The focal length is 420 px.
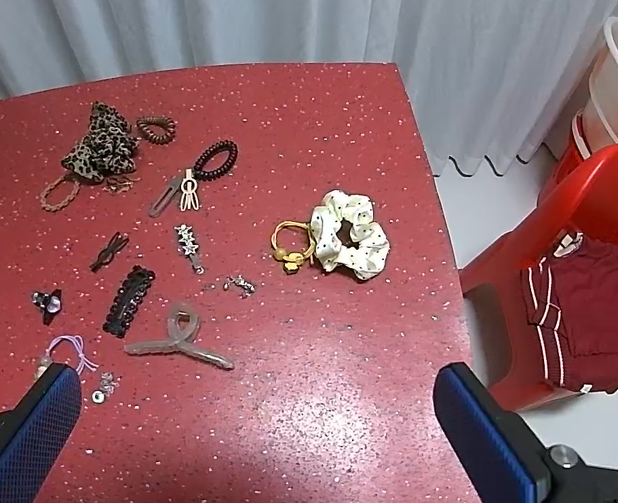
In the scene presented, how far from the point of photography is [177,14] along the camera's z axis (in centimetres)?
72.1

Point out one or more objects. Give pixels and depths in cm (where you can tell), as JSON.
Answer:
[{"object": "leopard bow", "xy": [101, 147], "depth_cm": 46.3}, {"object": "red plastic chair", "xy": [617, 195]}, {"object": "black snap clip", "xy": [129, 300], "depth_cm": 40.7}, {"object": "yellow hair tie", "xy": [291, 244]}, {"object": "white scrunchie", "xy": [352, 234], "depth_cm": 43.8}, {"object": "red speckled table", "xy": [267, 499], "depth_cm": 33.5}]

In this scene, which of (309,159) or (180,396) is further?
(309,159)

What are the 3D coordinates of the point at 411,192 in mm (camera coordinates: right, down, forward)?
(128, -72, 503)

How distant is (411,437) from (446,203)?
94.6 centimetres

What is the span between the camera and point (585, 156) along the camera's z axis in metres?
0.89

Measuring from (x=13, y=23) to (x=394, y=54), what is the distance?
822 millimetres

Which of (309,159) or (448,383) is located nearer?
(448,383)

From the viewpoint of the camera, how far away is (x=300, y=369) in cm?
39.5

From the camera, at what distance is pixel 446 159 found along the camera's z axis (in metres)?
1.18

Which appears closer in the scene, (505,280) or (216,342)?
(216,342)

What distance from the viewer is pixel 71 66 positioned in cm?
81.8

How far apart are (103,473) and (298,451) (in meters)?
0.19

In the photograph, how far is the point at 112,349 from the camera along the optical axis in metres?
0.39

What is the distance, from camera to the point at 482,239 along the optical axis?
116.3cm

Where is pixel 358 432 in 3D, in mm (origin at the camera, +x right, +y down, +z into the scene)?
(51, 171, 370)

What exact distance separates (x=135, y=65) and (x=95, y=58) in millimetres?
93

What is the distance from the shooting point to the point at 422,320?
1.401 feet
